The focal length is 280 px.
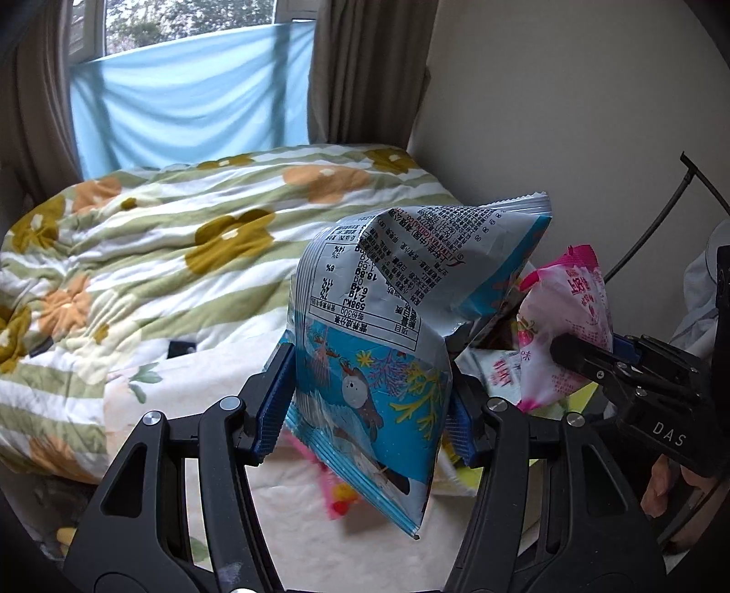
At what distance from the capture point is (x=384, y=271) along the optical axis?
90mm

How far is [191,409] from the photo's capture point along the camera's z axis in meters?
0.285

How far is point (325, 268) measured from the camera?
0.335 ft

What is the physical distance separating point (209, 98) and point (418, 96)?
101.9 cm

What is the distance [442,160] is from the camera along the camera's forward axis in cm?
120.5

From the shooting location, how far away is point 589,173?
58.8cm

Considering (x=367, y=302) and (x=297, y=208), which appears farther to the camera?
(x=297, y=208)

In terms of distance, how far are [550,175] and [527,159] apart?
0.107m

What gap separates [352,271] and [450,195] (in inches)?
40.63

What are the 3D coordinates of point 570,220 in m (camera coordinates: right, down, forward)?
(0.645, -0.188, 0.703)

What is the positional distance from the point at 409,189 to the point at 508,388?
2.884ft

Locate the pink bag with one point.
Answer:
(565, 319)

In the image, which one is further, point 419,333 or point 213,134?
point 213,134

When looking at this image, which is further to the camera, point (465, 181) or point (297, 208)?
point (465, 181)

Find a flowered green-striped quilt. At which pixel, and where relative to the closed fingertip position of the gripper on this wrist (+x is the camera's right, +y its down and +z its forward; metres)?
(159, 255), offset (-0.599, -0.105, 0.526)

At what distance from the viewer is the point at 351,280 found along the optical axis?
0.308ft

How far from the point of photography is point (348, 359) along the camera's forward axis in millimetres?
89

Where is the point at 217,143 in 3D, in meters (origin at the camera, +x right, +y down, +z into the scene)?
(-0.741, -0.682, 1.147)

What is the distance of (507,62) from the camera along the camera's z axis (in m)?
0.691
